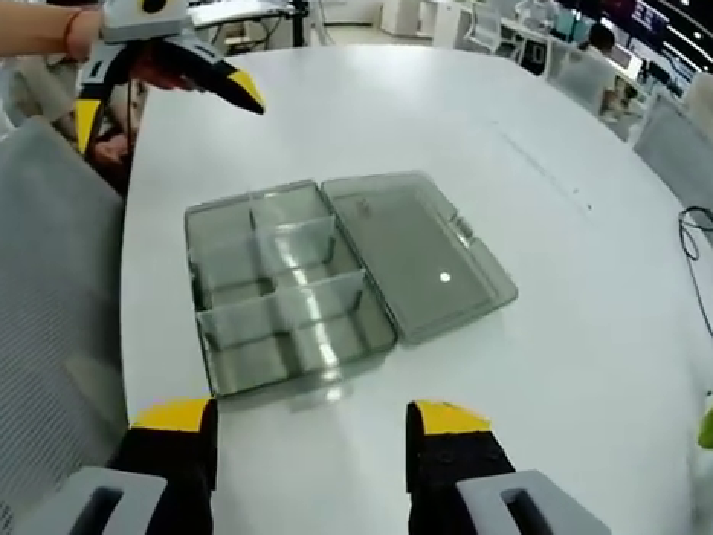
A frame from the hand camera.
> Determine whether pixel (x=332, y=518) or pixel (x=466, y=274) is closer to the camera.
pixel (x=332, y=518)
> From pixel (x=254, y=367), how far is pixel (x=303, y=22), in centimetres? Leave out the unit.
103.0
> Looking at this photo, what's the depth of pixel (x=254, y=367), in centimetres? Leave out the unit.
21.0
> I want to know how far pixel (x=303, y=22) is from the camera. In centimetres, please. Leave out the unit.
79.7
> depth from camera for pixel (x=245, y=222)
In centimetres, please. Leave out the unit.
26.6
